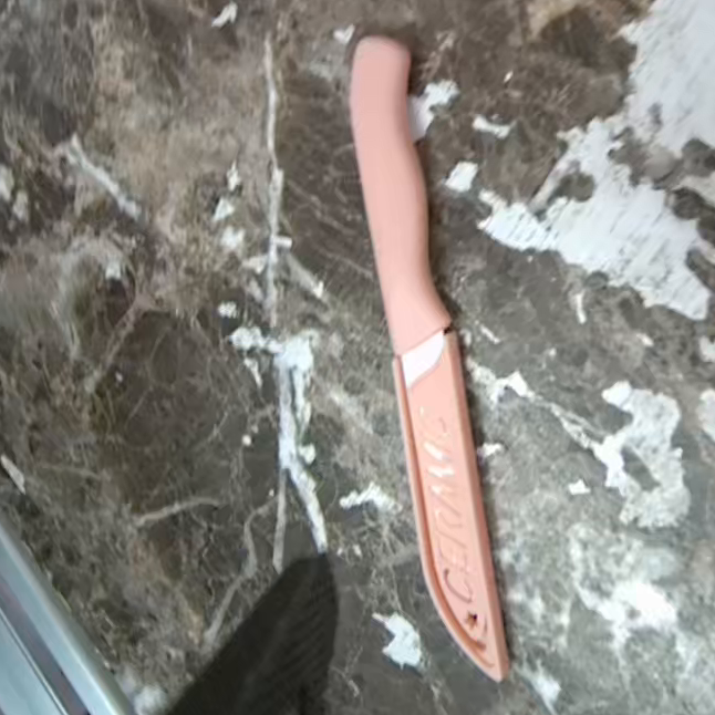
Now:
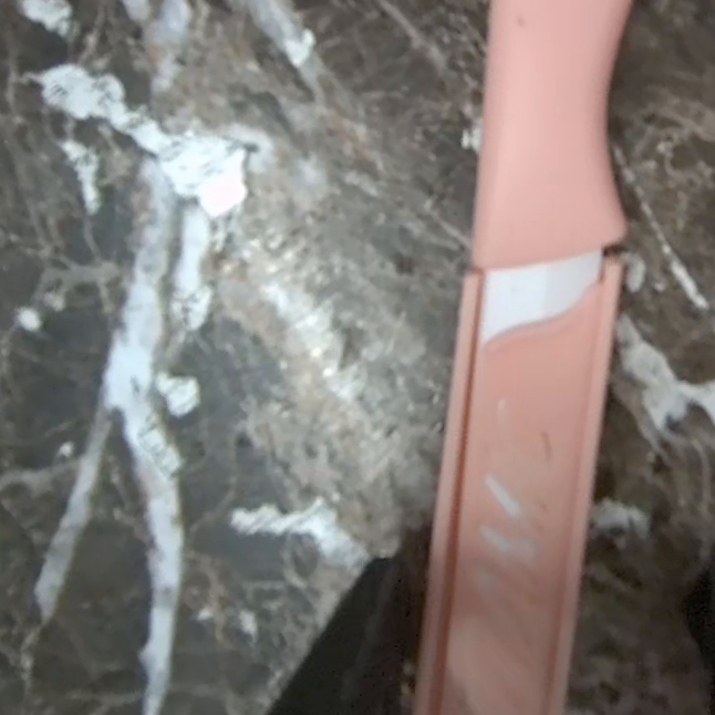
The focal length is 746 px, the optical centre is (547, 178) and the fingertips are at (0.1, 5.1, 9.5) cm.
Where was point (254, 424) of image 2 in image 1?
[338, 457]
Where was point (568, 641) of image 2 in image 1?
[480, 512]
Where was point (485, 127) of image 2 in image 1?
[385, 297]
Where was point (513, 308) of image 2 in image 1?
[415, 368]
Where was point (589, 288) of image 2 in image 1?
[442, 349]
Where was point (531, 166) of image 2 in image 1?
[403, 306]
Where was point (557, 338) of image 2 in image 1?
[435, 375]
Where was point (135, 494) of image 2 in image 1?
[301, 504]
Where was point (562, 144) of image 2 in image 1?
[412, 293]
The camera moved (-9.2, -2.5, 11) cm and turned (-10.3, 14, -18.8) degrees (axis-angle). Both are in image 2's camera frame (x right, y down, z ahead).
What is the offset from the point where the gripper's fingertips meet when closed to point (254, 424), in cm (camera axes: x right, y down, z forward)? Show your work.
Match in image 1: (338, 457)
Lens distortion: small, but non-square pixels can throw off triangulation
Depth ≈ 10.1 cm
Right of the camera ≈ -4.0 cm
Down from the camera ≈ 3.1 cm
Offset = (right, down, depth) − fingertips = (-4.0, 3.1, 10.1) − (0.1, 5.1, 9.5) = (-4.1, -2.0, 0.6) cm
Between the fingers? maybe
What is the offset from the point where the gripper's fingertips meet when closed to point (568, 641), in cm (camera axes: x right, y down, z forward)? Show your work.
Match in image 1: (480, 512)
Lens distortion: small
With the camera's turn undone = (480, 512) rotated by (10.3, -14, 18.8) degrees = (215, 311)
Disparity in x = 215 − 568 = -353 px
Pixels from centre = 215 − 547 = -332 px
Depth = (focal length × move right − pixels from centre × move ahead) ÷ disparity = (746 × (-9.2) − (-332) × 11) ÷ (-353) = (-6863.2 − (-3652)) ÷ (-353) = -3211.2 ÷ (-353) = 9.1 cm
Right of the camera ≈ 0.2 cm
Down from the camera ≈ 5.3 cm
Offset = (right, down, depth) − fingertips = (0.2, 5.3, 9.1) − (0.1, 5.1, 9.5) = (0.1, 0.2, -0.4) cm
Between the fingers? yes
